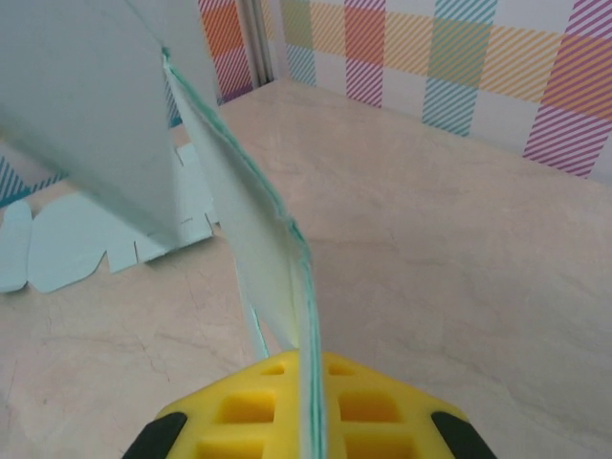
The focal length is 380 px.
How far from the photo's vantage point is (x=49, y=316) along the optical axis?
17.17 inches

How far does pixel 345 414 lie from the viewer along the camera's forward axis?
0.071 m

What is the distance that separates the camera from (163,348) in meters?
0.388

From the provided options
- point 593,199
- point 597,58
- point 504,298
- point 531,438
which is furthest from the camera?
point 593,199

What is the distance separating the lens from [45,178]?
0.685 metres

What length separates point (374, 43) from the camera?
64.3 cm

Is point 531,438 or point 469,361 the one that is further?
point 469,361

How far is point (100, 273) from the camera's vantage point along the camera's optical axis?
0.476 meters

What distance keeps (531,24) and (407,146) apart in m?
0.219

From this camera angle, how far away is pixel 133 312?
16.75 inches

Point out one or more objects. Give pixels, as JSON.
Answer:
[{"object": "sheet", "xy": [251, 239]}]

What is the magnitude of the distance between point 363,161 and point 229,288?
29.6cm

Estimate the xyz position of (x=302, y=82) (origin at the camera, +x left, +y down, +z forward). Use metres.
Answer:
(-0.002, -0.330, 0.834)

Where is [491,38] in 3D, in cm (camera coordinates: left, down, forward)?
(-25.7, -26.0, 50.4)

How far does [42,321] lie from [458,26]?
2.169ft

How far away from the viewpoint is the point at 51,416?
1.144 ft

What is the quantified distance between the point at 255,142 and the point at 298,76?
0.257 m

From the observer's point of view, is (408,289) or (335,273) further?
(335,273)
